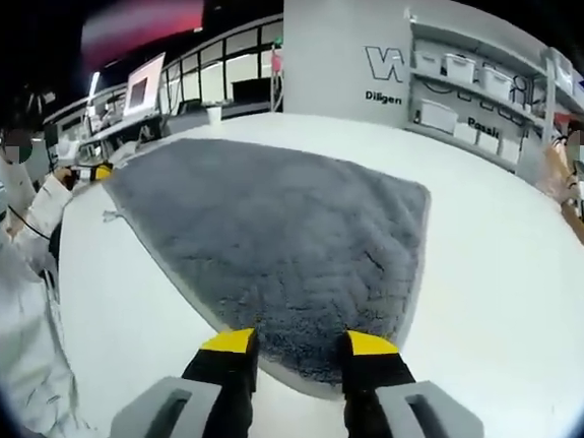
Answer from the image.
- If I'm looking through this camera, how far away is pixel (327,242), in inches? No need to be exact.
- 7in
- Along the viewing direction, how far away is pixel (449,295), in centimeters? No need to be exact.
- 13cm
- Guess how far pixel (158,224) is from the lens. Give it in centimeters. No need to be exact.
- 22cm
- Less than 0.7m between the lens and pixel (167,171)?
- yes
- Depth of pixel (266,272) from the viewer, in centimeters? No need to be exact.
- 16cm
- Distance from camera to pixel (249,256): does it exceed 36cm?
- no
